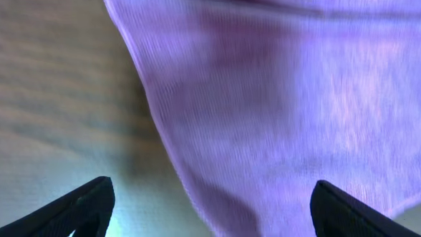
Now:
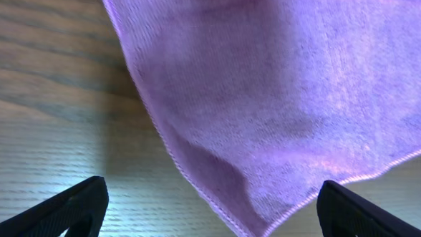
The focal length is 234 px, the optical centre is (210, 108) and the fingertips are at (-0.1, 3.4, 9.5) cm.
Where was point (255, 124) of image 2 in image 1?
[267, 164]
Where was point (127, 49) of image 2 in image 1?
[151, 98]
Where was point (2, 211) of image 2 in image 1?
out of view
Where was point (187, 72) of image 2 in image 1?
[204, 118]
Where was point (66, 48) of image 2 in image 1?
[100, 96]
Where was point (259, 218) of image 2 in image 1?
out of view
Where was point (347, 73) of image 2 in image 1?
[354, 114]
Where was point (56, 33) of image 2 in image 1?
[92, 84]
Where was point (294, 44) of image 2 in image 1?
[302, 86]
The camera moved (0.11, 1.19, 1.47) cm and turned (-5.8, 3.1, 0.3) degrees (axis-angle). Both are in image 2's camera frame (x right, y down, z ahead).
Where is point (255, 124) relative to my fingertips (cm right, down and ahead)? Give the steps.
In image 1: (267, 164)
Lens distortion: small
Without the rotation = (267, 164) rotated by (5.8, -3.1, -0.3) degrees = (253, 139)
Shift in y = 139 - 124 = 15 px
Pixels from centre = 139 - 108 = 31 px
Depth = (focal length * move down - pixels from centre * move ahead) / shift = (234 * 1.19 - 31 * 1.47) / 15 = (278.46 - 45.57) / 15 = 232.89 / 15 = 15.5 cm
Right of the camera = (x - centre x) * depth / focal length = (255 - 210) * 15.5 / 234 = 3.0 cm
Down from the camera = (y - centre y) * depth / focal length = (124 - 108) * 15.5 / 234 = 1.1 cm
Offset = (right, down, depth) - fingertips = (3.0, 1.1, 15.5) - (-0.1, 3.4, 9.5) = (3.1, -2.3, 6.0) cm
Would closing now pinch that exact spot? no
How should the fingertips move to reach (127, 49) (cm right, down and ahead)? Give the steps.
In image 1: (151, 98)
Lens distortion: small
Without the rotation = (151, 98) rotated by (5.8, -3.1, -0.3) degrees = (137, 74)
Shift in y = 74 - 49 = 25 px
Pixels from centre = 74 - 108 = -34 px
Depth = (focal length * move down - pixels from centre * move ahead) / shift = (234 * 1.19 - (-34) * 1.47) / 25 = (278.46 - (-49.98)) / 25 = 328.44 / 25 = 13.1 cm
Right of the camera = (x - centre x) * depth / focal length = (127 - 210) * 13.1 / 234 = -4.6 cm
Down from the camera = (y - centre y) * depth / focal length = (49 - 108) * 13.1 / 234 = -3.3 cm
Offset = (right, down, depth) - fingertips = (-4.6, -3.3, 13.1) - (-0.1, 3.4, 9.5) = (-4.5, -6.7, 3.6) cm
Would closing now pinch that exact spot? no
